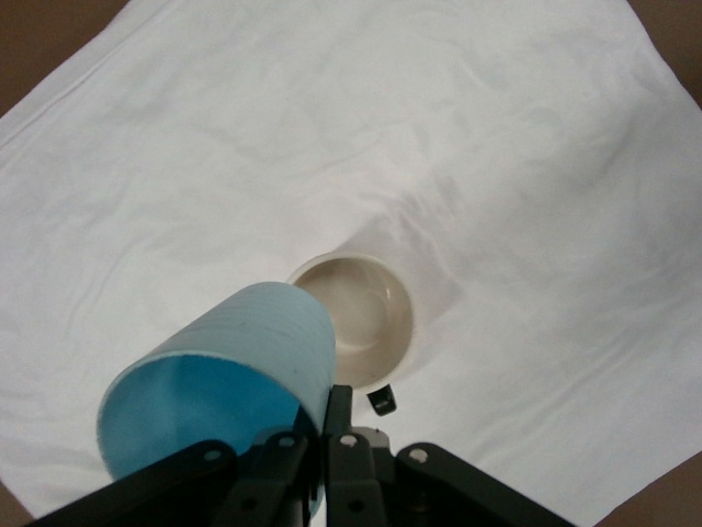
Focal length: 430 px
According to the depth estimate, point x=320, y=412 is 5.3 inches from the camera.
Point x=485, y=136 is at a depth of 13.6 inches.
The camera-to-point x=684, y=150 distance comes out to 13.9 inches.
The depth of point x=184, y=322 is 13.9 inches.
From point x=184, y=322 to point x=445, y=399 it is 9.1 inches.
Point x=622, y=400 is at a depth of 14.6 inches.
